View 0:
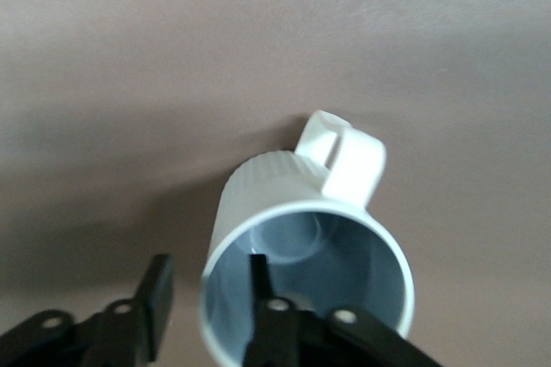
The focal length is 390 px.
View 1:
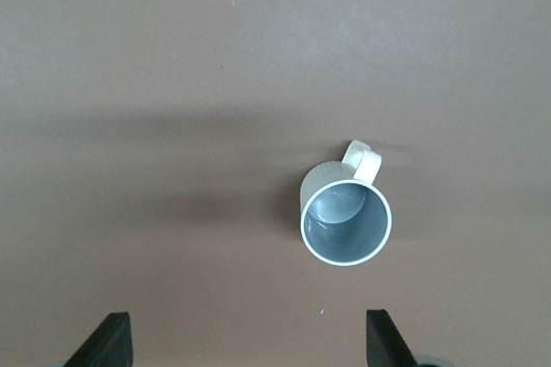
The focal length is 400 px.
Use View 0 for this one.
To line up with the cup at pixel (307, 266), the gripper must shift right.
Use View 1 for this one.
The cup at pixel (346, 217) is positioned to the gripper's right.
